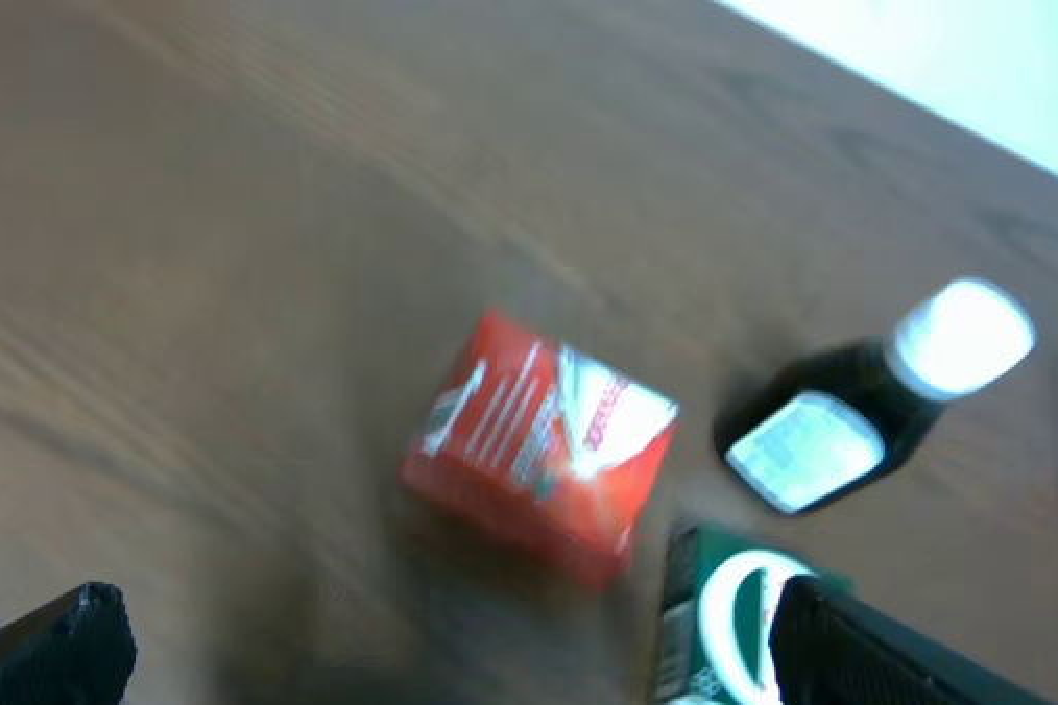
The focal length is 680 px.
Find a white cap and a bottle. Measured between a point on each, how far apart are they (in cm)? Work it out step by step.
White cap: at (960, 341), depth ≈ 20.1 cm
Bottle: at (835, 424), depth ≈ 23.8 cm
Difference across the image ≈ 3.2 cm
Depth difference = 23.8 − 20.1 = 3.7 cm
Distance = √(difference across the image² + depth difference²) = √(3.2² + 3.7²) = 4.9 cm
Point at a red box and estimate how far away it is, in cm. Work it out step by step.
Pixel: (535, 457)
Edge pixels: (441, 395), (645, 500)
Size in the image = √((645 − 441)² + (500 − 395)²) = 229 px
Physical size ≈ 8.1 cm
Distance = focal length × physical size ÷ size in the image = 680 × 8.1 ÷ 229 = 24.1 cm
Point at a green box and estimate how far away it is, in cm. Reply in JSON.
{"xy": [691, 691], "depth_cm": 21.6}
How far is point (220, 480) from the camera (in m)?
0.238
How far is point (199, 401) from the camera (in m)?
0.252
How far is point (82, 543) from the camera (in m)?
0.218
